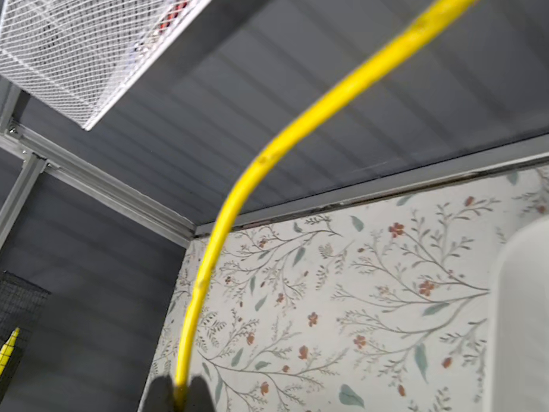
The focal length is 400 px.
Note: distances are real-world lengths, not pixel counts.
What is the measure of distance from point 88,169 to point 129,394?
1.451ft

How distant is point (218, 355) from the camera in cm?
64.9

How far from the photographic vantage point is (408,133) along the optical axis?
507 millimetres

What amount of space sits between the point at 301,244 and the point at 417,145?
20.2 cm

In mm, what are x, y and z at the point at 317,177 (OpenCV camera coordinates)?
(58, -43, 635)

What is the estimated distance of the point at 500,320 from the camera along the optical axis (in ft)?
1.12

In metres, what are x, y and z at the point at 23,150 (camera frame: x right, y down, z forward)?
(-0.495, -0.101, 0.701)

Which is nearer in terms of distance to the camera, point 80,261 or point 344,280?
point 344,280

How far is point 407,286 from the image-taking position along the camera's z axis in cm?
47.6

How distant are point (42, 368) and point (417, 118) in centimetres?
72.6

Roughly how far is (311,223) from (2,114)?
55.7 centimetres

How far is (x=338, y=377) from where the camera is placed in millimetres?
488

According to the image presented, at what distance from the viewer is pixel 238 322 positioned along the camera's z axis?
65.0 centimetres

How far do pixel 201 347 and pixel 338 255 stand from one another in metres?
0.29

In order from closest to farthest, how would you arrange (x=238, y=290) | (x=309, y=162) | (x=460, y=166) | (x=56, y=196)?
(x=460, y=166), (x=309, y=162), (x=238, y=290), (x=56, y=196)

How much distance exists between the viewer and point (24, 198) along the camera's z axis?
69.1 centimetres

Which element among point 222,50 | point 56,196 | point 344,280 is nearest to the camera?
point 222,50

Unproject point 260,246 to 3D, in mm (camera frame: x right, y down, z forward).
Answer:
(-29, 61, 692)

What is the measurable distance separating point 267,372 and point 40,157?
0.56m

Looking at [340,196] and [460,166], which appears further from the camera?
[340,196]

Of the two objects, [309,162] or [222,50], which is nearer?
[222,50]

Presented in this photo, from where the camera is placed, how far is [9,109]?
58.9cm

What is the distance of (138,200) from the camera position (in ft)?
2.80
